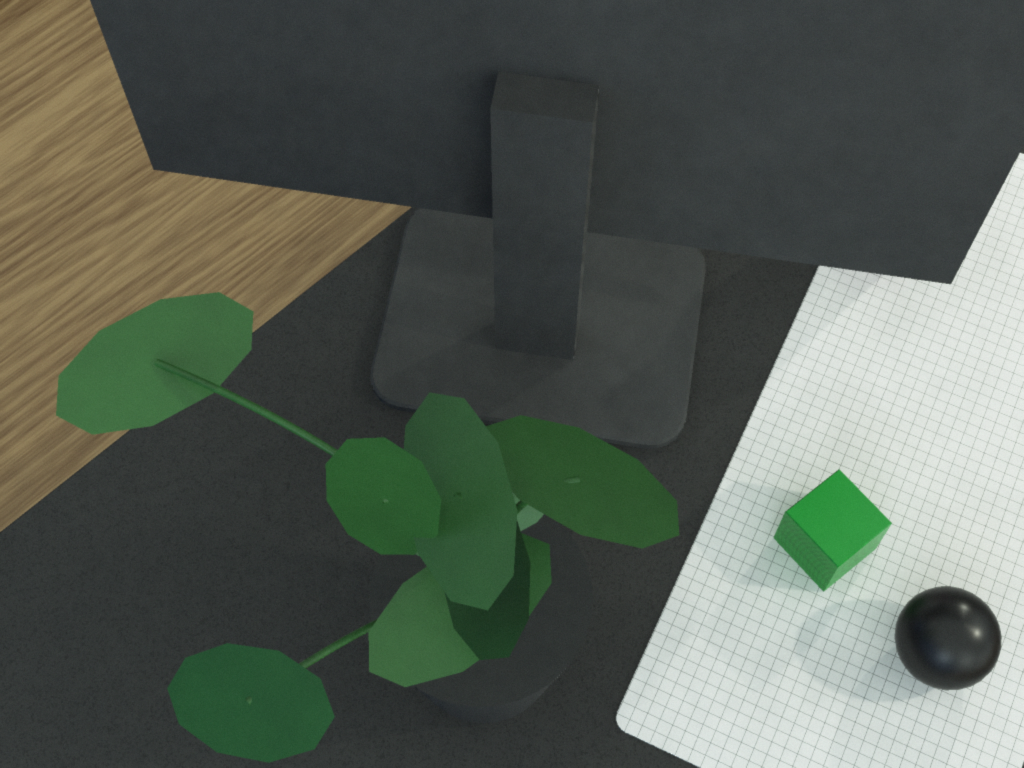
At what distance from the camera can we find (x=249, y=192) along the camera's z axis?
1873mm

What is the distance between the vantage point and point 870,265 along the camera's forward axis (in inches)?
35.29

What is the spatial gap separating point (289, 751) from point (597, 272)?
1.517 ft

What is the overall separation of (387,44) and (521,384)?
0.29m

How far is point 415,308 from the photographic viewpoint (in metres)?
1.03

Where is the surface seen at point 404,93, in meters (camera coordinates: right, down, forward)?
(-0.061, -0.164, 0.823)

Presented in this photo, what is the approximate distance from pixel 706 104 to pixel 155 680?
19.33 inches

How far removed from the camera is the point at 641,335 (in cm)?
102.4

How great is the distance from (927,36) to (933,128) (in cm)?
7.2

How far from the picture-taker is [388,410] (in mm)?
1009

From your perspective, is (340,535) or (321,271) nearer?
(340,535)

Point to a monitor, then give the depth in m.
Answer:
(591, 149), 0.807 m

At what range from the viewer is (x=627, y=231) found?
90.9cm

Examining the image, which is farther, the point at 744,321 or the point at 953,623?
the point at 744,321

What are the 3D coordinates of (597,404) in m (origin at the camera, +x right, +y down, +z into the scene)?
(0.058, 0.014, 1.000)

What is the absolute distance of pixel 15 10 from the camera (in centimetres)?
200.9

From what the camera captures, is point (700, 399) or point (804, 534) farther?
point (700, 399)

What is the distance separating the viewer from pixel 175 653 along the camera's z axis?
93.1 centimetres
